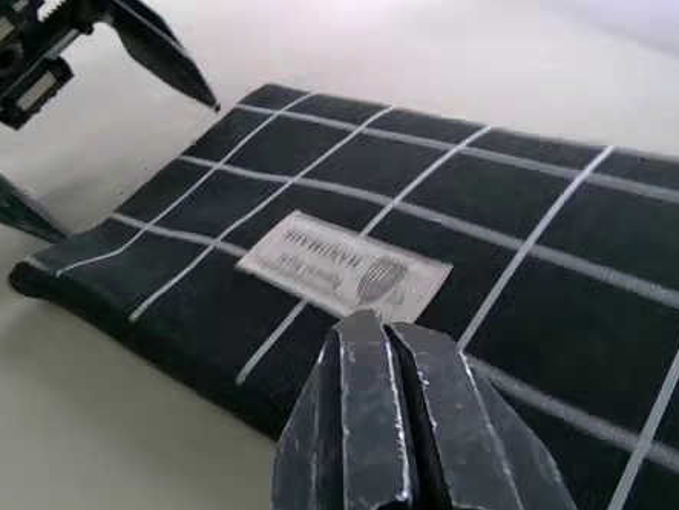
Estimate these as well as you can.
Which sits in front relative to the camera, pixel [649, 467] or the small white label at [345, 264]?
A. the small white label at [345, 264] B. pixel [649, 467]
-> B. pixel [649, 467]
